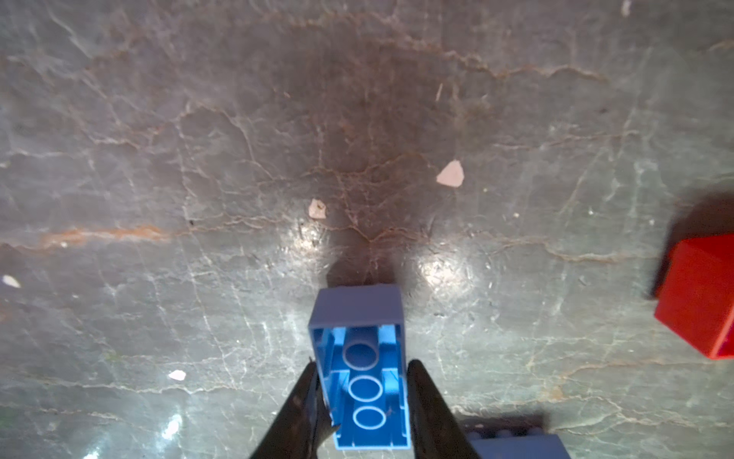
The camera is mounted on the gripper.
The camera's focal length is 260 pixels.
[request] Estimate depth: pixel column 556, row 230.
Options: 93 mm | 56 mm | 34 mm
[reply] 93 mm
[request] I'm trying to figure out if pixel column 281, row 194 or pixel column 612, row 389 is closer to the camera. Which?
Options: pixel column 281, row 194 | pixel column 612, row 389
[reply] pixel column 281, row 194
[request] i need the depth for pixel column 594, row 383
Options: 120 mm | 59 mm | 29 mm
[reply] 120 mm
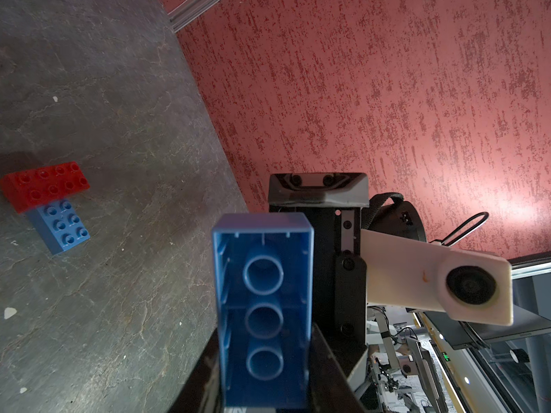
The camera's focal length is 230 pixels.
[request] Estimate depth: pixel column 468, row 309.
Options: 136 mm | 436 mm | 780 mm | 244 mm
[reply] 136 mm
[request] I'm trying to figure out if pixel column 268, row 345 or pixel column 345, row 301 is closer to the camera. Which?
Options: pixel column 345, row 301 | pixel column 268, row 345
[reply] pixel column 268, row 345
[request] i need the depth for pixel column 369, row 257
Options: 257 mm | 171 mm
[reply] 171 mm
